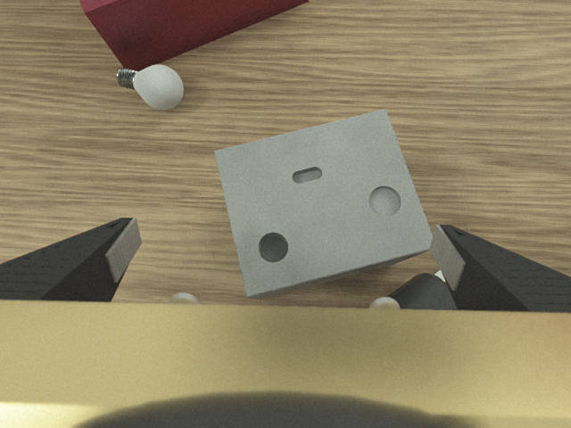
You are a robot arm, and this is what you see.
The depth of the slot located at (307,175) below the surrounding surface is 0.4 cm.
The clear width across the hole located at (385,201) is 1.4 cm.
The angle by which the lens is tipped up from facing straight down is 14°.
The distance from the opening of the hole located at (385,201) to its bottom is 0.3 cm.
